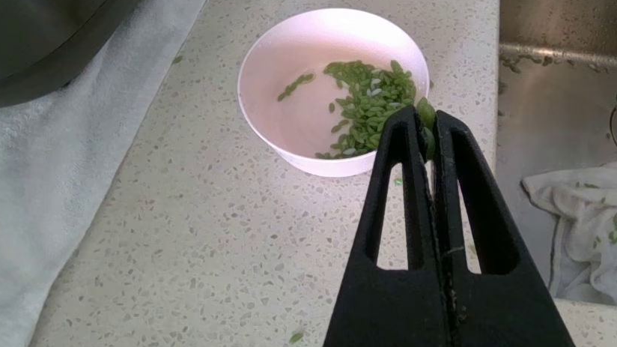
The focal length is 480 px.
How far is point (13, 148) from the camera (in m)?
0.314
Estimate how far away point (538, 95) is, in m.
0.598
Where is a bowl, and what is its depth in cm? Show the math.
Location: (330, 34)
Opposite edges: (277, 152), (379, 17)
Apparent span = √((379 − 277)² + (152 − 17)²) = 169 px
Actual span ≈ 11.5 cm
Distance from the camera = focal length × actual span / apparent span = 480 × 11.5 / 169 = 32.7 cm
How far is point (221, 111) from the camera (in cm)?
33.6
